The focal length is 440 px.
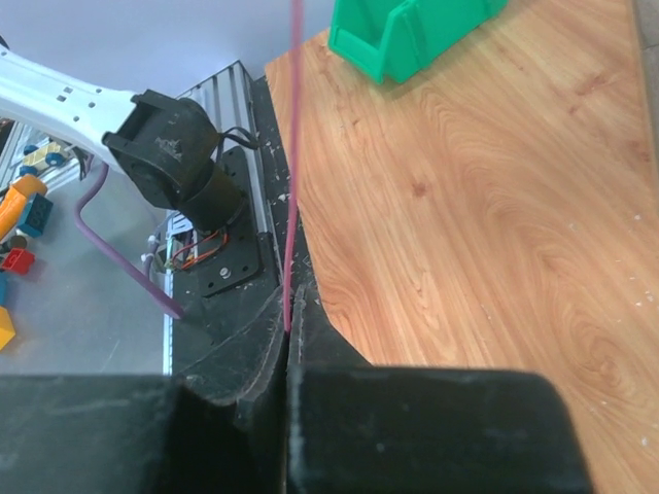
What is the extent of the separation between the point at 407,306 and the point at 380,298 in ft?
0.077

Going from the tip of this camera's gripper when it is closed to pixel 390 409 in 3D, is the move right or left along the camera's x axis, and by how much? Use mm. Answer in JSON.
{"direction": "right", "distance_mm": 18}

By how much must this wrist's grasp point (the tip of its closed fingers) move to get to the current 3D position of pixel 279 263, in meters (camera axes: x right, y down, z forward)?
(-0.037, 0.000, 0.291)

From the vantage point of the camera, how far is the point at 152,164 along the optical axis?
0.358 m

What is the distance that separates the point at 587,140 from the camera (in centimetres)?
35.7

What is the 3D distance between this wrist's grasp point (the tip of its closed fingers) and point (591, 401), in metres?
0.217

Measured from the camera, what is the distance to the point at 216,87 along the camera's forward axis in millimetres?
667

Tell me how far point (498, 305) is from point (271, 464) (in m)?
0.274

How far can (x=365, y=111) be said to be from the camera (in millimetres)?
489

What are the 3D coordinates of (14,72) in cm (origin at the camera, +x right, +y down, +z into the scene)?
(-29.1, -16.1, 39.0)

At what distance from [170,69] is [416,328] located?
569 millimetres

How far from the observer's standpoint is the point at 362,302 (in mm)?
364

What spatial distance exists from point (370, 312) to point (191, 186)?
0.651 feet

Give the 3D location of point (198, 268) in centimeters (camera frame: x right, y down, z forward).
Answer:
(-13.7, 2.2, 45.5)

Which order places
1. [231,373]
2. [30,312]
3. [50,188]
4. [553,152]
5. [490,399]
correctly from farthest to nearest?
[50,188] > [30,312] > [553,152] > [231,373] > [490,399]

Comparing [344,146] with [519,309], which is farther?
[344,146]

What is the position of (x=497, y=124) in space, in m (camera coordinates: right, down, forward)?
(0.151, -0.111, 0.403)

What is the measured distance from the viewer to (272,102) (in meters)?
0.579

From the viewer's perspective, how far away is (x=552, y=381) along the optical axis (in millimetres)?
280

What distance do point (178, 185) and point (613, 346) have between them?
1.118ft

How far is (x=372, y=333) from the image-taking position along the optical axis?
1.135ft

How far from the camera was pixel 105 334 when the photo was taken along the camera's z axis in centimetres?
46.7

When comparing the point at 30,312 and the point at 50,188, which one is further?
the point at 50,188

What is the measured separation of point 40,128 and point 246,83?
320 mm

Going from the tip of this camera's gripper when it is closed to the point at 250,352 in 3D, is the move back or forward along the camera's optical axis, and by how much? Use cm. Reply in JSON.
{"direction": "back", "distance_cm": 6.0}

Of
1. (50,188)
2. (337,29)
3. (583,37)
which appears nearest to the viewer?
(583,37)

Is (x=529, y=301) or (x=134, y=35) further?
(x=134, y=35)
